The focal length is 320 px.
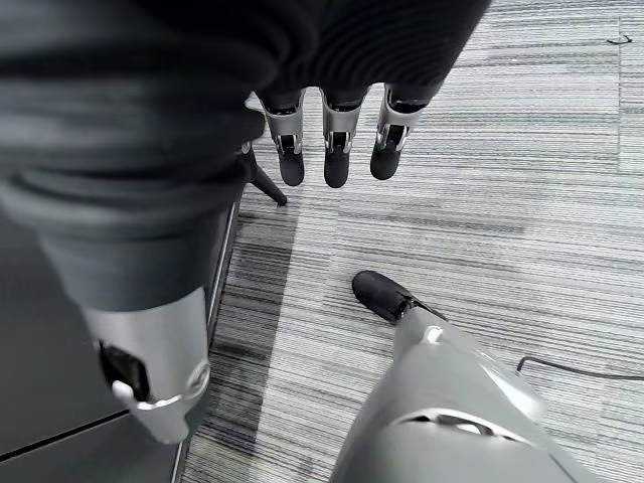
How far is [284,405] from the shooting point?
612 mm

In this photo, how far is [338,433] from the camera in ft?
1.887

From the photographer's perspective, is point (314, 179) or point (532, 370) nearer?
point (532, 370)

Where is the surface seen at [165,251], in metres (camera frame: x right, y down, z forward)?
(-0.029, -0.001, 0.065)

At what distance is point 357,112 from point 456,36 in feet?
0.251

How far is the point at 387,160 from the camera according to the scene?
0.174m

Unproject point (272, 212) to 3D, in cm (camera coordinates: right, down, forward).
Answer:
(-7.6, -9.5, 68.2)

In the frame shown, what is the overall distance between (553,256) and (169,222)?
636 mm

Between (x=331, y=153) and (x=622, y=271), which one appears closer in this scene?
(x=331, y=153)

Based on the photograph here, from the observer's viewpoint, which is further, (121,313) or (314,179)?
(314,179)

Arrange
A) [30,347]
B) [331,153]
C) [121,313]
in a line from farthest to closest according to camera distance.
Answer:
[30,347]
[331,153]
[121,313]

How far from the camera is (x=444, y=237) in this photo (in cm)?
57.7

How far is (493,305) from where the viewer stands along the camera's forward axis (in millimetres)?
539

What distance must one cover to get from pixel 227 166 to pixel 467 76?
70.6cm

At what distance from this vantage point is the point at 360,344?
0.587 meters

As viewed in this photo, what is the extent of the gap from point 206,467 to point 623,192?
0.898m

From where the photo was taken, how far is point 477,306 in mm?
545

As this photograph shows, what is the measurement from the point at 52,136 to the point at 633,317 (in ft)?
2.313

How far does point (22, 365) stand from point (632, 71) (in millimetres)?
915

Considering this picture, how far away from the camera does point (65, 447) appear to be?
25.8 cm

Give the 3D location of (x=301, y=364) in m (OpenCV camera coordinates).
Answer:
(-0.011, 0.209, 0.613)

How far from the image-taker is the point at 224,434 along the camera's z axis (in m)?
0.636

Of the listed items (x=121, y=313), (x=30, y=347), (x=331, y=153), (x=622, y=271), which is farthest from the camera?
(x=622, y=271)
